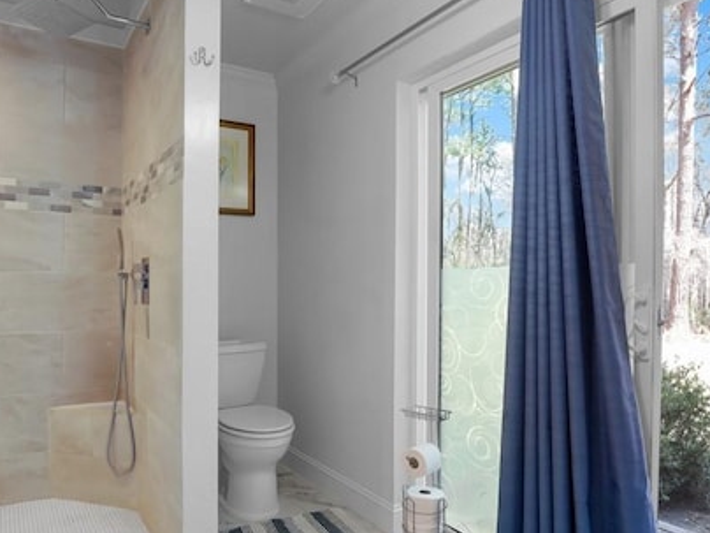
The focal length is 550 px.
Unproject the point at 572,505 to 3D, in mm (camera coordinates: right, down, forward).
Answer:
(598, 667, 1575)

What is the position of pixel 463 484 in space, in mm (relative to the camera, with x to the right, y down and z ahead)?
(429, 880, 2244)

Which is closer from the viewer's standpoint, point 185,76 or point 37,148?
point 185,76

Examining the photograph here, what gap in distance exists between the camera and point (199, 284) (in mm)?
1872

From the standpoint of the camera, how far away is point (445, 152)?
2.41 metres

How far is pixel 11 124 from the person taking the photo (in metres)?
2.49

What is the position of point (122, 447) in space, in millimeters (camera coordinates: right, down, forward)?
(-1117, 867, 2526)

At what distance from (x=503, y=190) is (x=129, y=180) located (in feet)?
5.66

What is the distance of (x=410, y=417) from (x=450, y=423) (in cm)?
19

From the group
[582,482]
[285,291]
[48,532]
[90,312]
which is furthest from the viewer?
[285,291]

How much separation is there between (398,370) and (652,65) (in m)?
1.42

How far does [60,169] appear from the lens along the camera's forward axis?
2.60 metres

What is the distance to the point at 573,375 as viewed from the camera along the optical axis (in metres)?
1.56

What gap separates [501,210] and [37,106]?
217cm

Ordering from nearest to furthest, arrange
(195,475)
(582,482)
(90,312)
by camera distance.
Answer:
1. (582,482)
2. (195,475)
3. (90,312)

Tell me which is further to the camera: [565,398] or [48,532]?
[48,532]

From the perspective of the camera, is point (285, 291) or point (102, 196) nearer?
point (102, 196)

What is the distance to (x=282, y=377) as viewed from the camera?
10.8ft

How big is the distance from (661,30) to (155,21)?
70.6 inches

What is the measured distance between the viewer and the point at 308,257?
3.05m

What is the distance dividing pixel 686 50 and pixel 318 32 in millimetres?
1684

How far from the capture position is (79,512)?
2399mm

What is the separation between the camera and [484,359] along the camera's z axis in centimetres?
216
